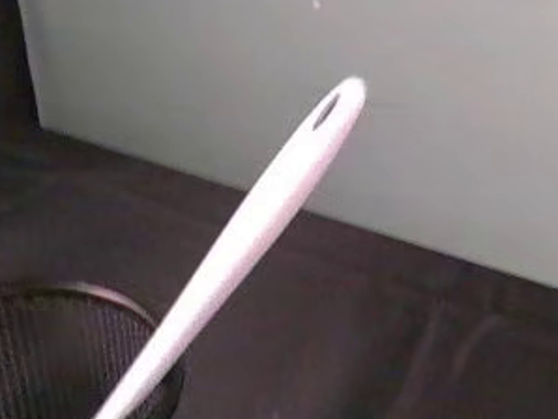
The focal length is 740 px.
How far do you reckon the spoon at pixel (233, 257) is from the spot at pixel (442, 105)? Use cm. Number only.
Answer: 57.5
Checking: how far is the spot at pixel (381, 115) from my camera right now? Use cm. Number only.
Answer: 75.9
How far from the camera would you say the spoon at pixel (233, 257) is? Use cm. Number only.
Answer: 18.3
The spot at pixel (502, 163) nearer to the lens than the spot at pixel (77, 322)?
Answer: nope
